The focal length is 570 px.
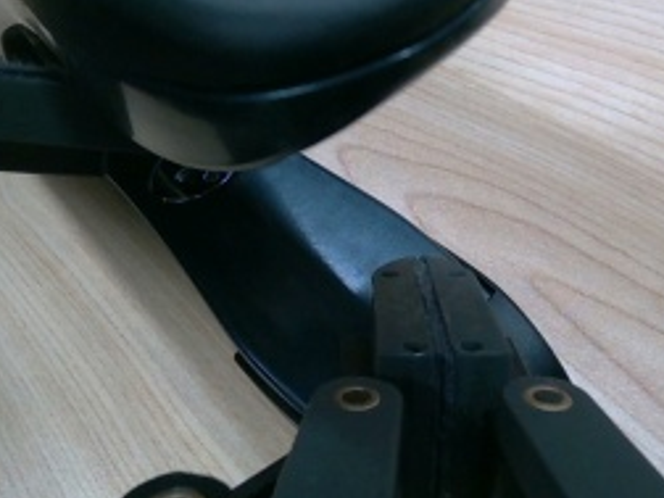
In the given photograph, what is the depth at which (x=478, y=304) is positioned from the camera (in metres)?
0.073

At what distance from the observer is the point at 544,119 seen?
6.15 inches

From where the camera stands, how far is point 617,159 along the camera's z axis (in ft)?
0.469

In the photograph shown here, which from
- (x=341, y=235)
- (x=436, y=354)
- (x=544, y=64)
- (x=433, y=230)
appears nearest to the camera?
(x=436, y=354)

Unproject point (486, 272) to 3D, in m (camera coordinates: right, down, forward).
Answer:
(0.037, 0.006, 0.134)

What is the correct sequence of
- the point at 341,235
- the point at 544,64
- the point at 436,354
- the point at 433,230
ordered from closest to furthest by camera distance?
1. the point at 436,354
2. the point at 341,235
3. the point at 433,230
4. the point at 544,64

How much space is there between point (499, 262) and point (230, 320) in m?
0.064

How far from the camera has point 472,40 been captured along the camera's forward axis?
18.1 cm

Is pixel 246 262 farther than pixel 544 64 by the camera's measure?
No

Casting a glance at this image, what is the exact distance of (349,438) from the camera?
0.163 feet

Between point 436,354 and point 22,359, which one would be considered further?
point 22,359

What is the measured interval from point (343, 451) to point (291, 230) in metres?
0.085

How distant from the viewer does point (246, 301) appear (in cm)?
12.8

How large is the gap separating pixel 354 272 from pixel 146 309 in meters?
0.065

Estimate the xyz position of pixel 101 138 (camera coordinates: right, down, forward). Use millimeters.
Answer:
(-29, -14, 76)

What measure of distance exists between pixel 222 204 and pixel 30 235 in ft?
0.234

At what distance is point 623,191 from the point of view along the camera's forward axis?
0.137m

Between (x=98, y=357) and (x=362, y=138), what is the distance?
0.304ft

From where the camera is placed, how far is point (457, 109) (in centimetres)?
16.6

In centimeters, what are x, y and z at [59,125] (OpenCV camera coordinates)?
(-3.2, -1.4, 6.9)

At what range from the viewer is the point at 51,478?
13.2 cm

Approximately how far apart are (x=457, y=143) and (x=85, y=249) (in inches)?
4.34
